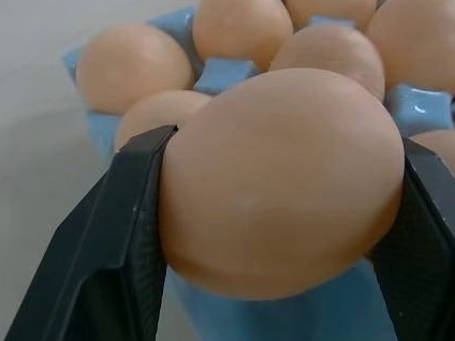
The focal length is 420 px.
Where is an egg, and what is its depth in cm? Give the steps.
Pixel: (282, 176)
Endpoints: (160, 183), (401, 183)
Size in the image = 401 - 160 = 241 px
Physical size: about 4.3 cm
Distance from the camera = focal length * physical size / size in the image = 420 * 4.3 / 241 = 7.5 cm
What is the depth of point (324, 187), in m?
0.070
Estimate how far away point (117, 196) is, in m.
0.068
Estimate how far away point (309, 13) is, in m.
0.166
